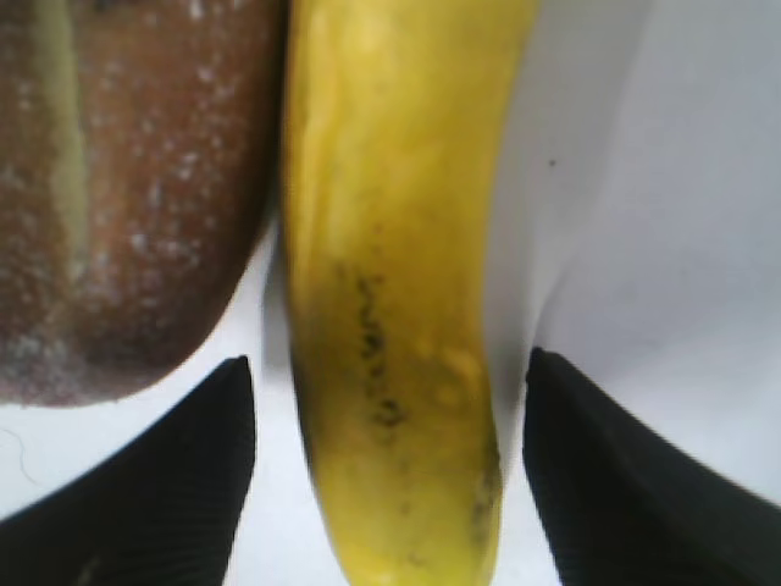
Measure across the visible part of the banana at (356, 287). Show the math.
True span ≈ 3.1 cm
Edges: (287, 283), (481, 295)
Span in pixels = sqrt((481 - 287)^2 + (295 - 283)^2) = 194 px
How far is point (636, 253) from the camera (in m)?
0.118
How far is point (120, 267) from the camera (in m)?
0.075
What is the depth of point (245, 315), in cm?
13.9
